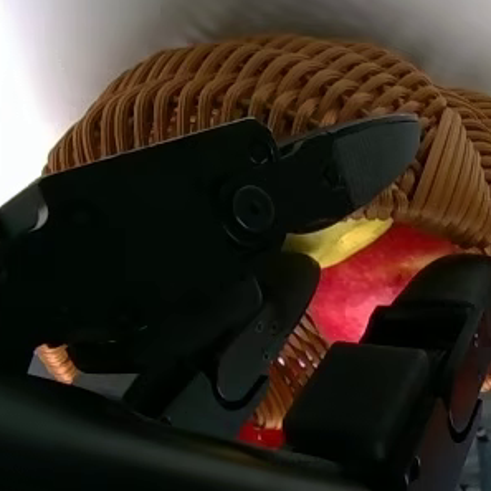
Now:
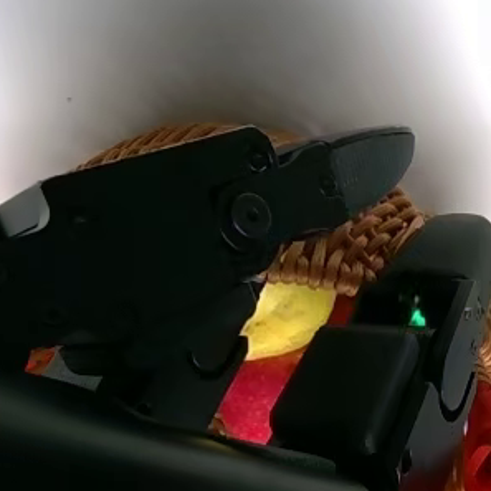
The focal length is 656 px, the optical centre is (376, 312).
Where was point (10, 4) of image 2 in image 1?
out of view
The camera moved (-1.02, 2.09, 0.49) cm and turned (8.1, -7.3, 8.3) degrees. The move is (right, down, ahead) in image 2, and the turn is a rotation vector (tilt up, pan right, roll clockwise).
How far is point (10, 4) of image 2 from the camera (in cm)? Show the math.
Match in image 1: out of view, so can't triangulate
Estimated depth ≈ 17.3 cm
